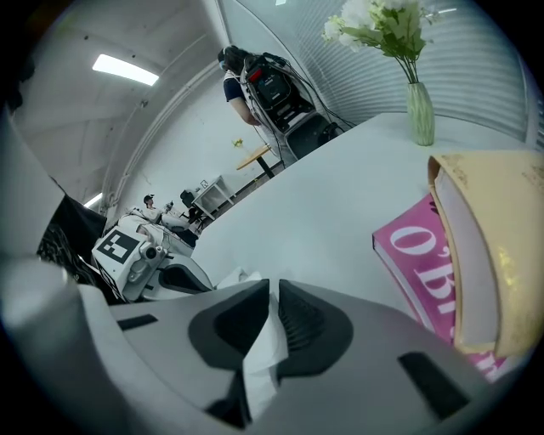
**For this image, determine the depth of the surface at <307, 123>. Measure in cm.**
Approx. 59.7 cm.

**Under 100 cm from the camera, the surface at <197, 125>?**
No.

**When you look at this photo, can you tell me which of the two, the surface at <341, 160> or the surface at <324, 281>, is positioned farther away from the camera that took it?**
The surface at <341, 160>.

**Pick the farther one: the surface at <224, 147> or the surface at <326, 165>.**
The surface at <224, 147>.

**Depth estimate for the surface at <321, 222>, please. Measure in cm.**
Approx. 20.2 cm.

